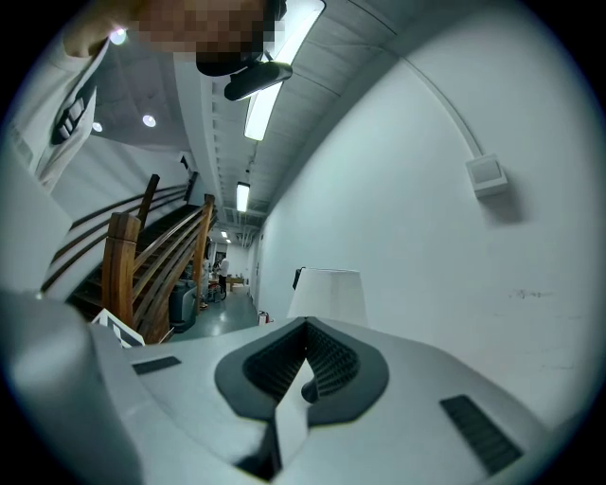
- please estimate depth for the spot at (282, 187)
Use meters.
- Looks like 2.20 m.
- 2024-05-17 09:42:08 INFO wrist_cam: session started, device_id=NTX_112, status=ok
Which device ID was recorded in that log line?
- The recorded device ID is NTX_112.
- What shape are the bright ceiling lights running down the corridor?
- Long and rectangular
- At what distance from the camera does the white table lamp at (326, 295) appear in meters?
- It's roughly 0.26 m from the lens.
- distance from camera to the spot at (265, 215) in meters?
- 3.35 m or so.
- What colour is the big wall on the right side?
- White
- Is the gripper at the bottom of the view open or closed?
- It looks partly open
